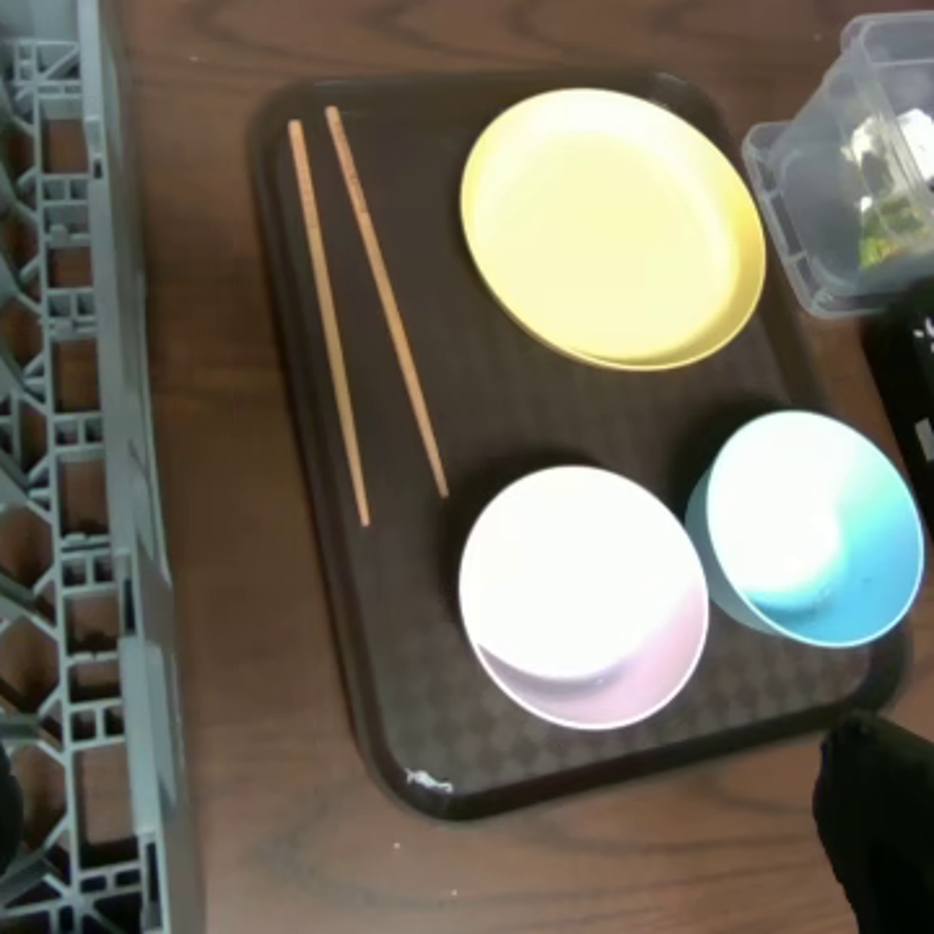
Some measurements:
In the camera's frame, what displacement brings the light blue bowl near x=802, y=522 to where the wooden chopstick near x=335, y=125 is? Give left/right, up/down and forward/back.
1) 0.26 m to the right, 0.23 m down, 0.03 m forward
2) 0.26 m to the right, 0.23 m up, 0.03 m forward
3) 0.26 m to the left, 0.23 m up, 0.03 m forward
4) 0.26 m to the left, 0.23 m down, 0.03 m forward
3
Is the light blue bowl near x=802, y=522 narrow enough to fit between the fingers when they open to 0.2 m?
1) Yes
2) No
1
